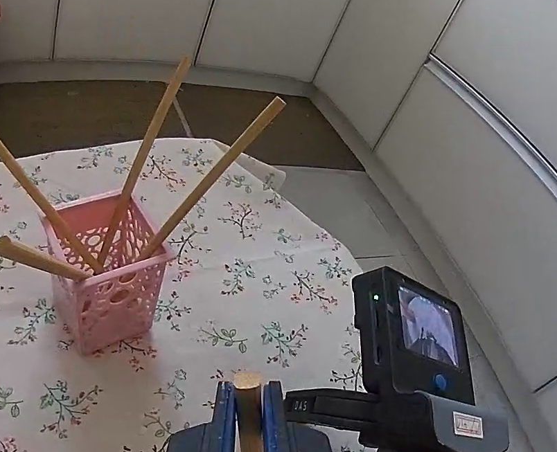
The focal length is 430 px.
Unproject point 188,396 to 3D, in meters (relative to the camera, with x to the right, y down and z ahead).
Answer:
(-0.070, 0.133, 0.312)

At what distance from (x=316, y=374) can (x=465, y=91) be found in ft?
2.491

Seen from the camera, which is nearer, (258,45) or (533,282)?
(533,282)

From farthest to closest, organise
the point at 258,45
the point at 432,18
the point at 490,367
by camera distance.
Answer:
1. the point at 258,45
2. the point at 432,18
3. the point at 490,367

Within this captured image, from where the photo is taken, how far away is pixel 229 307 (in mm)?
391

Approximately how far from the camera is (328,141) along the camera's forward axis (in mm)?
1274

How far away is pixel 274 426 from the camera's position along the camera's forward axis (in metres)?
0.092

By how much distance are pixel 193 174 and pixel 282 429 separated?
433mm

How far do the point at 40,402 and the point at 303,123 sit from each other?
1154 mm

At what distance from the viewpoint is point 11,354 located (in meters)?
0.278

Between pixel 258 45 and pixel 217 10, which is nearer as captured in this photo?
pixel 217 10

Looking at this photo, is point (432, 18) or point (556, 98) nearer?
point (556, 98)

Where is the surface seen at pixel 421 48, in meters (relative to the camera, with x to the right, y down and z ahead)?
(0.353, -0.449, 0.955)

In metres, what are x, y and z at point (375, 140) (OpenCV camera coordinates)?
(0.262, -0.238, 1.133)

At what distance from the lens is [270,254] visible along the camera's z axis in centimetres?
46.2

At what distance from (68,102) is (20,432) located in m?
0.945

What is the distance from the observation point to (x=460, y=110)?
34.40 inches

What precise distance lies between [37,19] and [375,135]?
93.4 cm

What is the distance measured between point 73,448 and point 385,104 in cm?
105.6

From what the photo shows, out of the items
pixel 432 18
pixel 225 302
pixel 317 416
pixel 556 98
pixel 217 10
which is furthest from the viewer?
pixel 217 10

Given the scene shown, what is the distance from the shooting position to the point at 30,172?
0.407m

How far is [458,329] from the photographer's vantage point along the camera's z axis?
0.262m

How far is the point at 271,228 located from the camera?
0.495 metres
